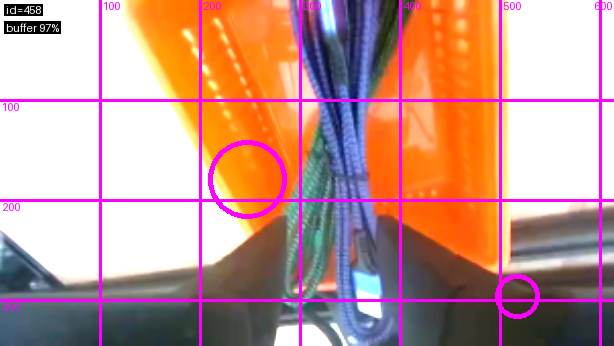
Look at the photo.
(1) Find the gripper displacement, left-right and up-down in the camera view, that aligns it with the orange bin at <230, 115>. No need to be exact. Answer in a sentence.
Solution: Move 0.04 m to the left and 0.03 m up to align with the orange bin at <230, 115>.
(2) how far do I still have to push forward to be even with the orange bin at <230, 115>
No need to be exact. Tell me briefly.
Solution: Around 0.05 m to go.
